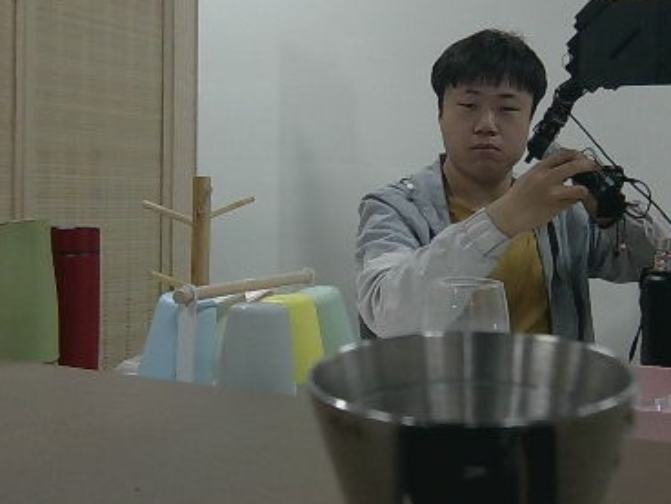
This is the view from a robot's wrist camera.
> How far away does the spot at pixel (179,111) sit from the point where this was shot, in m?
2.121 m
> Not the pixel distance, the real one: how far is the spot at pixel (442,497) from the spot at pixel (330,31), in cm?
271.2 cm
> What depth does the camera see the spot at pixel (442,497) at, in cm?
14.4 cm
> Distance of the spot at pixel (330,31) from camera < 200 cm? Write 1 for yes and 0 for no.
0
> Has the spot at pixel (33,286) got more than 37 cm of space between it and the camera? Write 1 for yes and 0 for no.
1
